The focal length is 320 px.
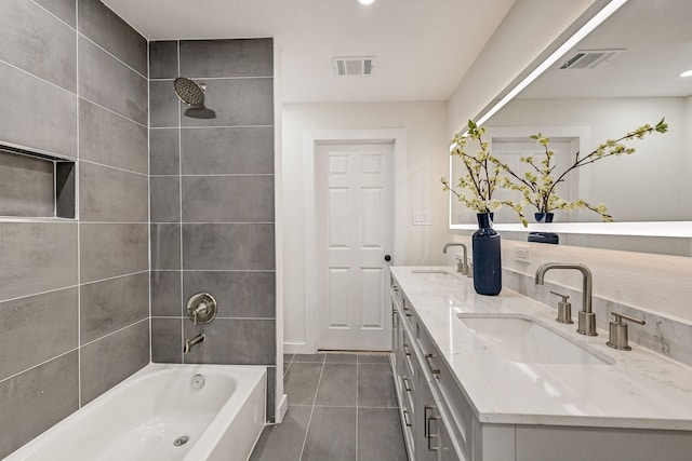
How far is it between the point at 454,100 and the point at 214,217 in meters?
2.19

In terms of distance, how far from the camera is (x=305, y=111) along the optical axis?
3055mm

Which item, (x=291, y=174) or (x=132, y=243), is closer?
(x=132, y=243)

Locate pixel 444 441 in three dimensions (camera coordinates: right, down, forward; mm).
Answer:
(292, 622, 948)

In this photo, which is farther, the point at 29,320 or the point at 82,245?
the point at 82,245

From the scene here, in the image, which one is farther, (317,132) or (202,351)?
(317,132)

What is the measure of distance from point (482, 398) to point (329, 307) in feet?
8.47

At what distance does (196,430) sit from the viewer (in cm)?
179

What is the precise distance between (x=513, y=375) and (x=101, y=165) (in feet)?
6.68

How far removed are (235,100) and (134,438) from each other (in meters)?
2.00

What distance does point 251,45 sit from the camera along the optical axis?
204cm

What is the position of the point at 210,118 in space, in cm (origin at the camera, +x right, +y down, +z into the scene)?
(-87, -72, 205)

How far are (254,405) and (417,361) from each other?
3.42 feet

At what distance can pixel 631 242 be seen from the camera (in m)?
0.99

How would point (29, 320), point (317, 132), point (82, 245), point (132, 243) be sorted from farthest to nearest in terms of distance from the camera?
point (317, 132) → point (132, 243) → point (82, 245) → point (29, 320)

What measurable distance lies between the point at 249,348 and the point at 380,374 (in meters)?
1.21

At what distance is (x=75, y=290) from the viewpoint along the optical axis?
4.96ft

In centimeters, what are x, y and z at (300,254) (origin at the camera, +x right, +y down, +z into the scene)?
(-44, 23, 309)

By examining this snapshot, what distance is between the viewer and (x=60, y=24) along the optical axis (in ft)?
4.76

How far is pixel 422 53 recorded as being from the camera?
2.20 metres

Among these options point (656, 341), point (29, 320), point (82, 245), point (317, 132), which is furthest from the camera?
point (317, 132)

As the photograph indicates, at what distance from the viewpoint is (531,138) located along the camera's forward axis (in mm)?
1481

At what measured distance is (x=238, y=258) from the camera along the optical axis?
2066 millimetres
